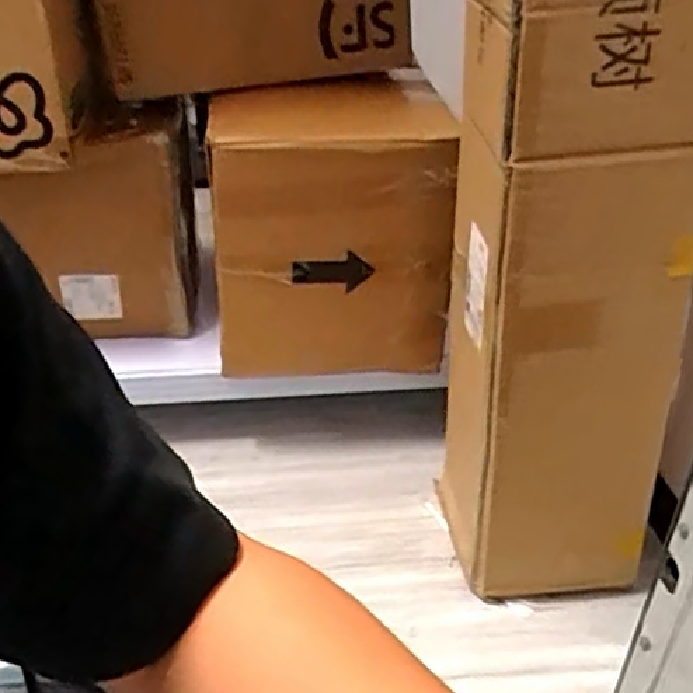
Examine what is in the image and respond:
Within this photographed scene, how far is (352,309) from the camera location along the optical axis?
3.634ft

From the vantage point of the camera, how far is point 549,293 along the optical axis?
0.778 metres

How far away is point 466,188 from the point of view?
0.873 m

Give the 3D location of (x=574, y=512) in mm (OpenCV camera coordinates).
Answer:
(257, 188, 924)

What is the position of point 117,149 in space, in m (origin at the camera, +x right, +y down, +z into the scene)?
(-0.289, -0.248, 1.015)

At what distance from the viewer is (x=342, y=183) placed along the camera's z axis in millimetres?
994

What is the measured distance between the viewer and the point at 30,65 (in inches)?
34.73

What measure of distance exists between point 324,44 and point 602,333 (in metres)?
0.542

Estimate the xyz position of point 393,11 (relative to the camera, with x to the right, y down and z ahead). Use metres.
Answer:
(0.060, -0.424, 1.023)

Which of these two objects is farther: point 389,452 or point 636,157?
point 389,452

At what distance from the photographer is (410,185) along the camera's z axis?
101.3 cm

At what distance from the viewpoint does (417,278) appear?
1.075m

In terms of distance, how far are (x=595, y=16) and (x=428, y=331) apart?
519 mm

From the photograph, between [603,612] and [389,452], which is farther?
[389,452]

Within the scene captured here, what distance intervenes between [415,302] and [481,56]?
1.221 ft

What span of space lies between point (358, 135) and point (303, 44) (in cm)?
19.1

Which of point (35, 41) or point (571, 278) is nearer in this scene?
point (571, 278)

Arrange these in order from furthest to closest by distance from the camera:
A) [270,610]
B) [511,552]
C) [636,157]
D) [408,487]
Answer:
[408,487] → [511,552] → [636,157] → [270,610]

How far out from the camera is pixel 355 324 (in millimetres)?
1114

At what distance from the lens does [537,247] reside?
751 millimetres

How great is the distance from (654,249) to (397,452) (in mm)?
564

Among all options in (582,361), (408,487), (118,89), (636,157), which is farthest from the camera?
(408,487)

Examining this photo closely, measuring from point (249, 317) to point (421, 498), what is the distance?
1.155ft
